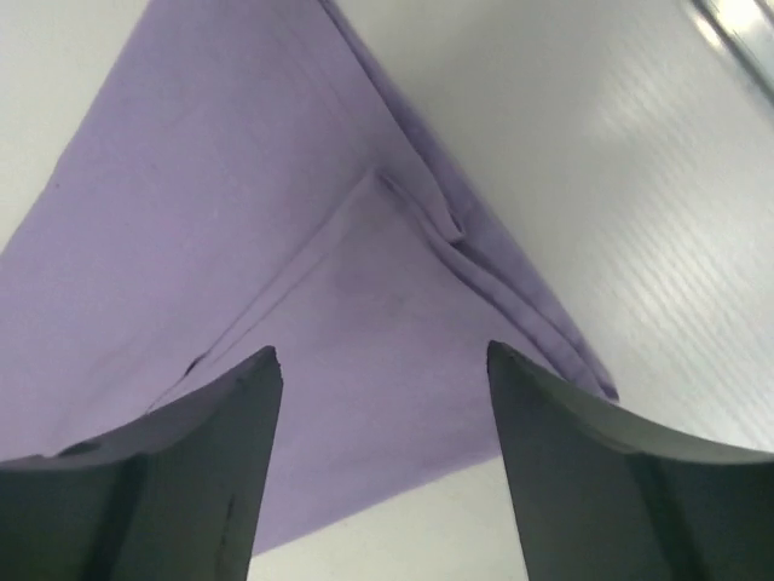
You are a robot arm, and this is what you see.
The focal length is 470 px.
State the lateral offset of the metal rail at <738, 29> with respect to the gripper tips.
Right: 101 millimeters.
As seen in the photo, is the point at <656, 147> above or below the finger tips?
Above.
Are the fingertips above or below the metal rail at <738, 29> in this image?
Below.
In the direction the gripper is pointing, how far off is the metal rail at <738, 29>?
63 millimeters.
